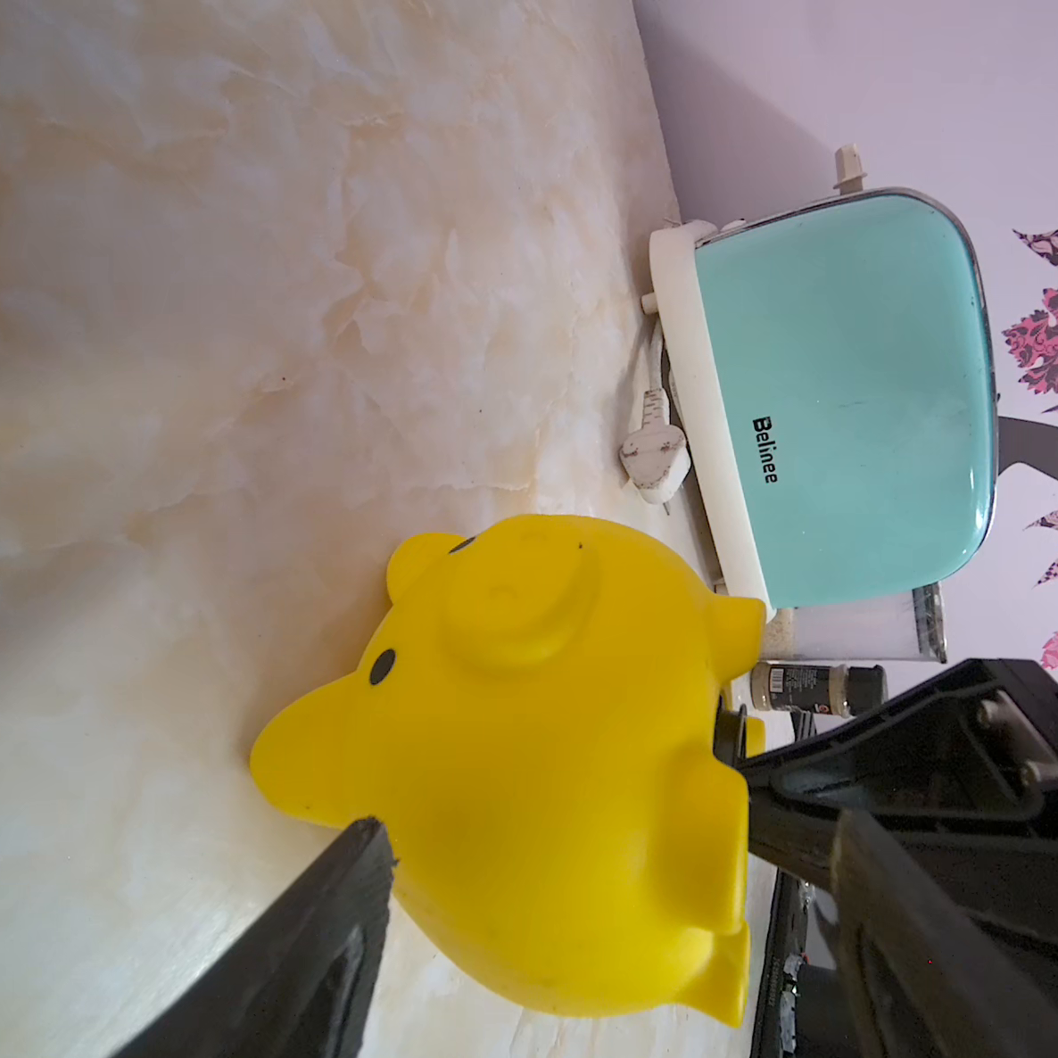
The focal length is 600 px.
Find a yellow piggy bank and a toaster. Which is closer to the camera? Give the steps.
Yellow piggy bank: at (530, 788), depth ≈ 11.8 cm
Toaster: at (843, 397), depth ≈ 38.3 cm
Compare the depths: 11.8 < 38.3
Closer to the camera: yellow piggy bank
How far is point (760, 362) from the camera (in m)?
0.387
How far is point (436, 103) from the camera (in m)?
0.225
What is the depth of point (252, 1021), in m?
0.061
